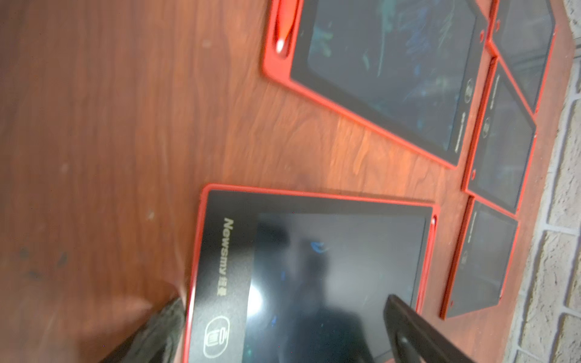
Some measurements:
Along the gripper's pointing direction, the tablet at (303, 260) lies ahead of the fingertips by 29 millimeters.
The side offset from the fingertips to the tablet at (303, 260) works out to 10 millimeters right.
